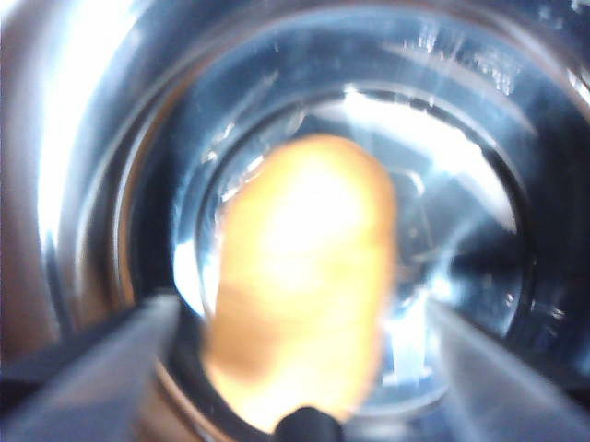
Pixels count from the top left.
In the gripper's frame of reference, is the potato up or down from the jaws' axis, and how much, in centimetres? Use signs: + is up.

1.7

